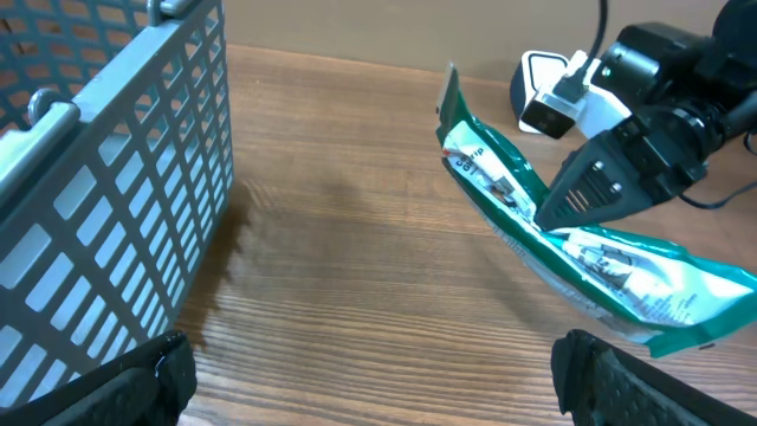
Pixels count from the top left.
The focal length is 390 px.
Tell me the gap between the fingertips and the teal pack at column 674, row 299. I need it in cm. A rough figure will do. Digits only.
26

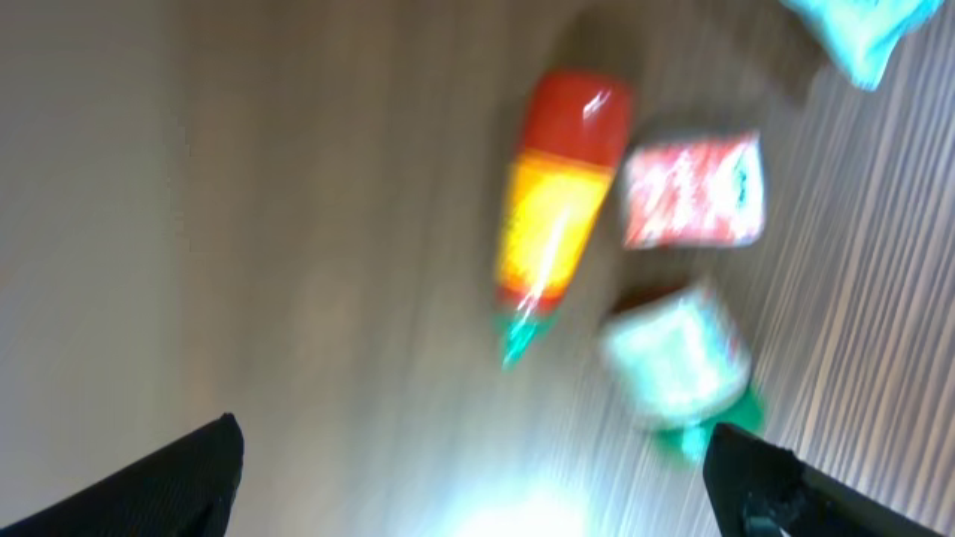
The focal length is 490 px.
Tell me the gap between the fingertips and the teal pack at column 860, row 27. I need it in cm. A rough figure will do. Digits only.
28

